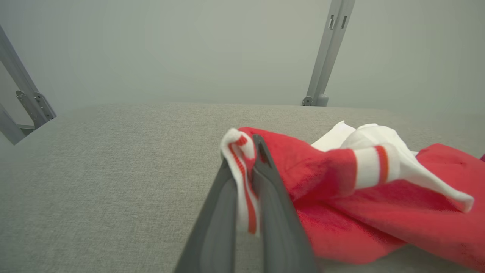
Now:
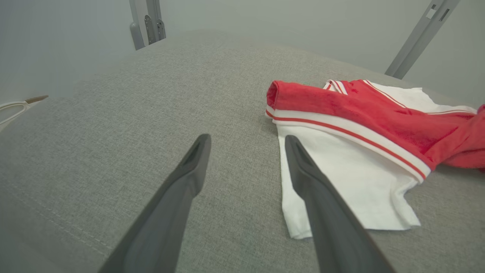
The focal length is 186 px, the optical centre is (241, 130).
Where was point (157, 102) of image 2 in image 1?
out of view
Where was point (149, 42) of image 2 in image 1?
[34, 121]
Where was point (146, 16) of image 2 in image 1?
[18, 92]
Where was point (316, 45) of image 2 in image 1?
[233, 79]
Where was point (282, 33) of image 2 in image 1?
[193, 75]
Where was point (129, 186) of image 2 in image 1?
out of view
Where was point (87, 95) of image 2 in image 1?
out of view
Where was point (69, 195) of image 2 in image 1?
out of view
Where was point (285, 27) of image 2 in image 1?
[193, 68]
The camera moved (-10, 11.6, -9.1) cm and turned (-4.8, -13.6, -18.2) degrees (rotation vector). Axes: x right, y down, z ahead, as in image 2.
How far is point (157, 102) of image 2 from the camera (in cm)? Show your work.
Same point in image 1: out of view, so can't triangulate
Estimated depth ≈ 23.1 cm
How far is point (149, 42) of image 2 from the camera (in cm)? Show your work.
Same point in image 1: (34, 121)
Lens distortion: too large to triangulate
Estimated depth ≈ 85.7 cm
